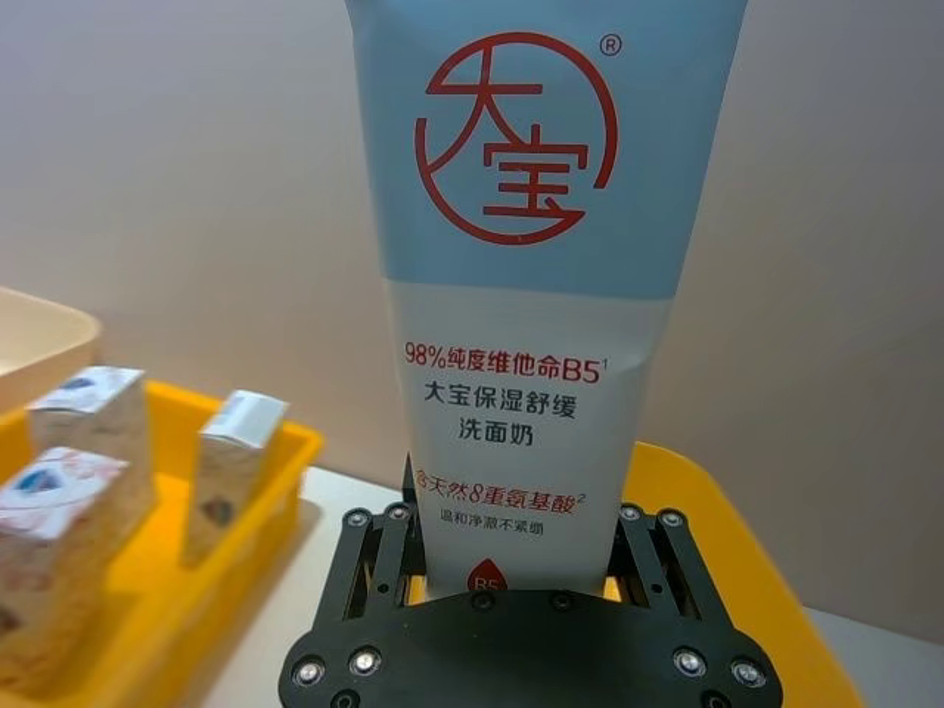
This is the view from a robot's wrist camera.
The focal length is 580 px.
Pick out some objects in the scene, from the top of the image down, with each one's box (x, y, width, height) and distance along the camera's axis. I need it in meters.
beige plastic container: [0, 288, 100, 125]; 0.485 m
small carton box: [28, 366, 128, 184]; 0.321 m
yellow plastic bin: [0, 382, 322, 326]; 0.372 m
small carton box: [183, 391, 105, 174]; 0.328 m
small carton box: [0, 447, 128, 243]; 0.245 m

